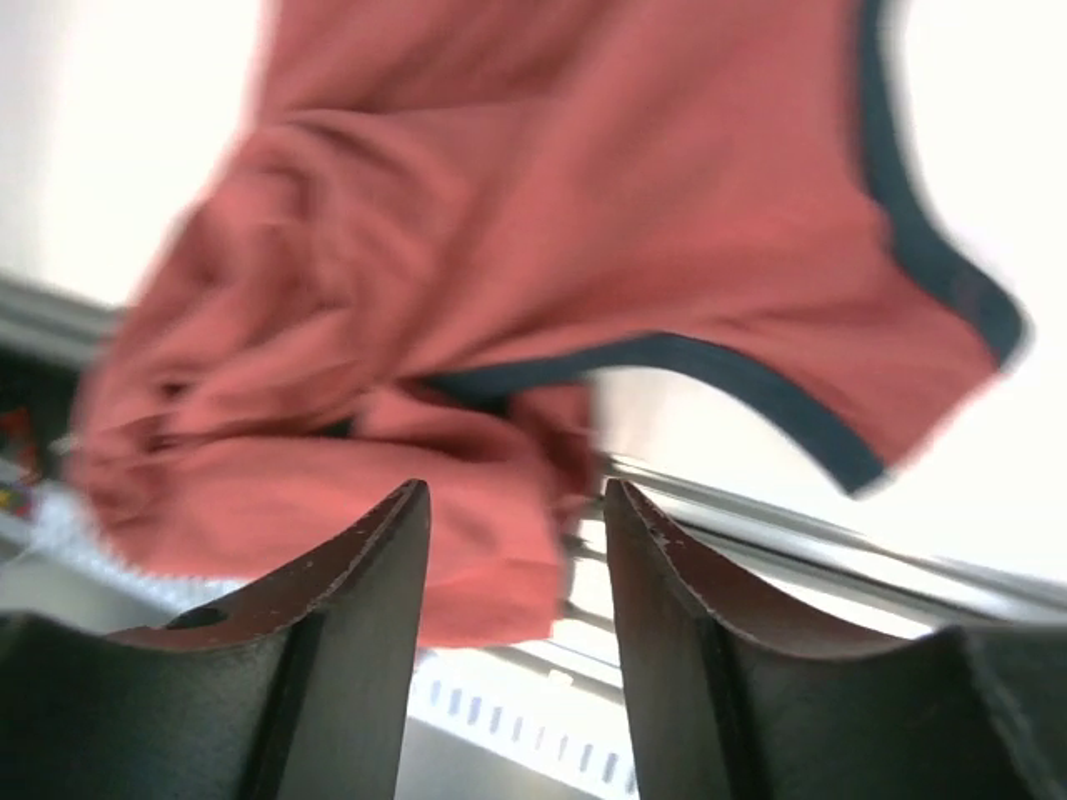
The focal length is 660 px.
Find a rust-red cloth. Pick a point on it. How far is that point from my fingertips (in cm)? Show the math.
Where the fingertips would meet: at (517, 494), depth ≈ 14.9 cm
Rust-red cloth: at (464, 187), depth ≈ 21.4 cm
Ahead = object depth − fingertip depth = 21.4 − 14.9 = 6.5 cm
Right of the fingertips ≈ -1.9 cm
Down from the fingertips ≈ -9.2 cm
Total distance = √(ahead² + right² + down²) = √(6.5² + (-1.9)² + (-9.2)²) = 11.4 cm
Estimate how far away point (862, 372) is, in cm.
21.3
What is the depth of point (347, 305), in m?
0.222
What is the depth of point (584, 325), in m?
0.230
